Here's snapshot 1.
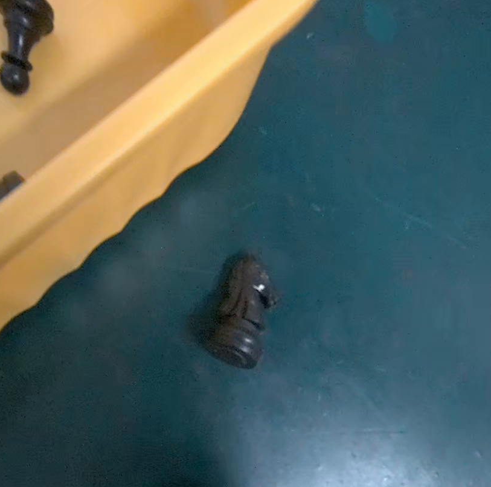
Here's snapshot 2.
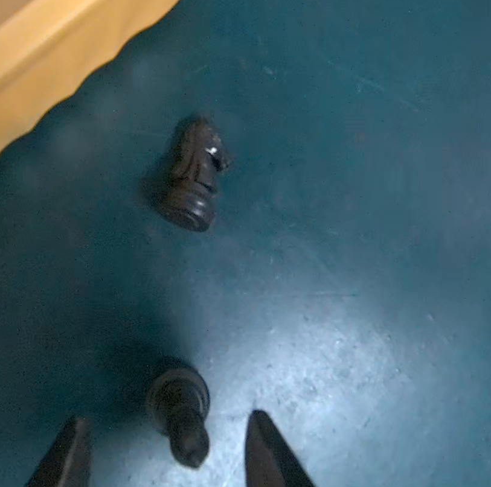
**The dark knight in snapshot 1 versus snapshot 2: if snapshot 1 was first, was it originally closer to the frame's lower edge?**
Yes.

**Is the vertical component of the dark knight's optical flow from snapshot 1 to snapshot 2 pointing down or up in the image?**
Up.

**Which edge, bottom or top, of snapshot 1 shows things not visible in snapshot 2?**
Top.

